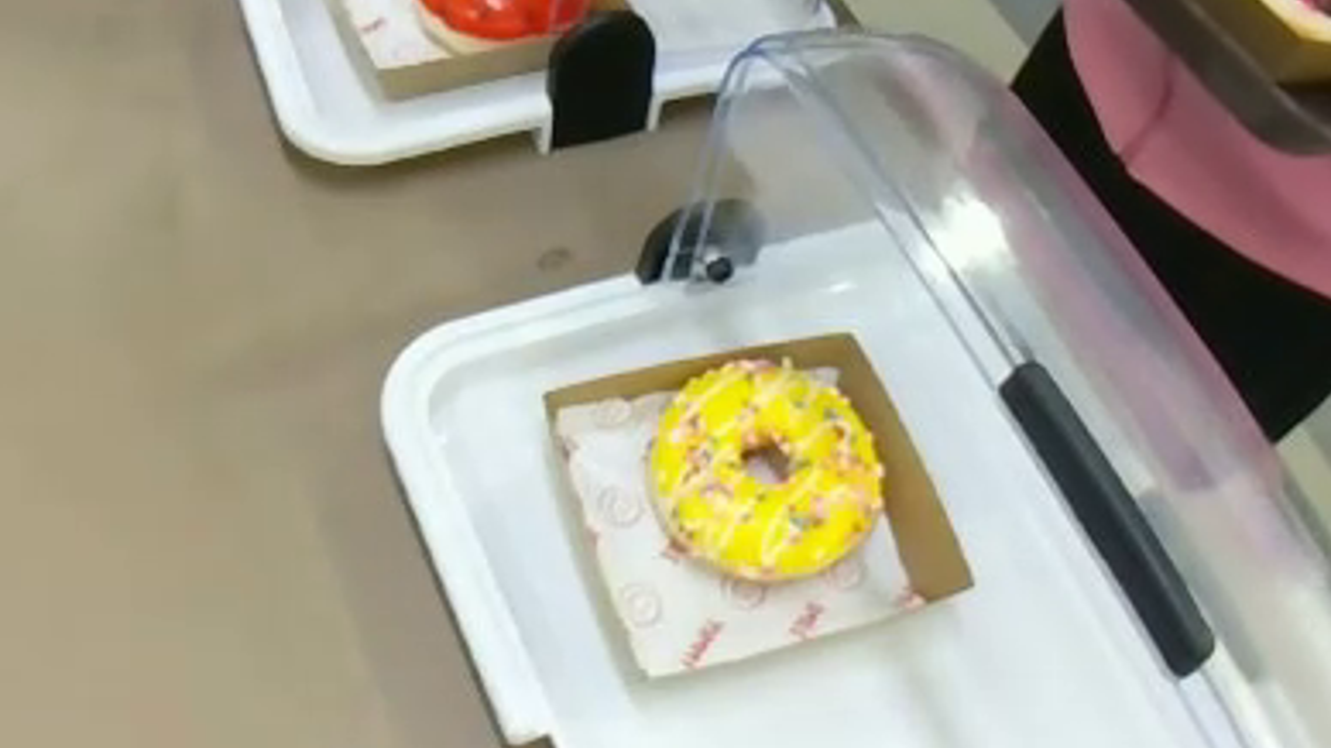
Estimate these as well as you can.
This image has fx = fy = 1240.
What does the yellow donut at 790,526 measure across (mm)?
The real-world width of the yellow donut at 790,526 is close to 93 mm.
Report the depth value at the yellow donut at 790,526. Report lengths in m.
The depth of the yellow donut at 790,526 is 0.482 m.
